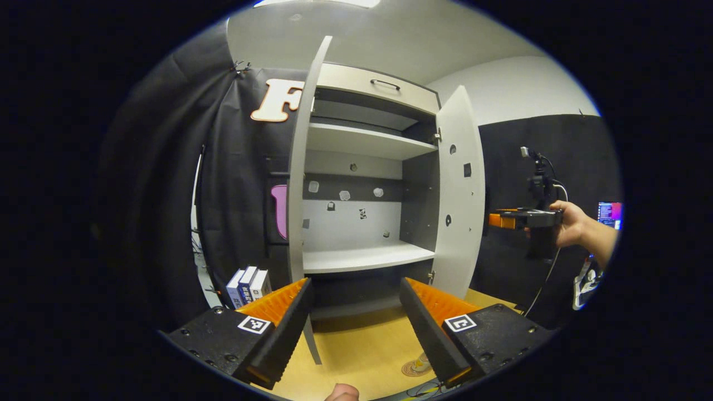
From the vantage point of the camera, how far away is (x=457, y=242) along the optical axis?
1.477ft

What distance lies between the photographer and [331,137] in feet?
1.742

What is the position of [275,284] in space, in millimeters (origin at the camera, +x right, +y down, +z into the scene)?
(-395, 449, 728)

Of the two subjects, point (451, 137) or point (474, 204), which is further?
point (451, 137)

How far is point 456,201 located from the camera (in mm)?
473

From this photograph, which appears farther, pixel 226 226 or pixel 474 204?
pixel 226 226

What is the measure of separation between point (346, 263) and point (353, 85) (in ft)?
2.023

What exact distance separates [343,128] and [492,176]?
3.806 feet

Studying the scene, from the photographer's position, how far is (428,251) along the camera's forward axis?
597mm

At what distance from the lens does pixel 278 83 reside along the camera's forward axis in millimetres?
643

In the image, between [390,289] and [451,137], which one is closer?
[451,137]

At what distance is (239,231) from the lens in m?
0.657

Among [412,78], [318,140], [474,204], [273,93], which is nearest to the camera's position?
[474,204]

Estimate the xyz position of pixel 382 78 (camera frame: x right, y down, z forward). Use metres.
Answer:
(0.095, -0.502, 0.475)

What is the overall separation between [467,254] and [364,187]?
1.657 feet

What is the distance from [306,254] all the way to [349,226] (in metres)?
0.254

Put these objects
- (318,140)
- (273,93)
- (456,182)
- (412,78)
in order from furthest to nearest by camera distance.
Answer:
(412,78)
(273,93)
(318,140)
(456,182)

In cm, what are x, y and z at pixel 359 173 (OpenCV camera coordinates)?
(1.5, -14.9, 74.4)

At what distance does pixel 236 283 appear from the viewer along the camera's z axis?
1.243 feet

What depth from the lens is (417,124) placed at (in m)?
0.672

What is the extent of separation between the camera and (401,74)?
1663 mm

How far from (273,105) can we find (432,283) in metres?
1.083

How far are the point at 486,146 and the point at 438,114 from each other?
33.73 inches
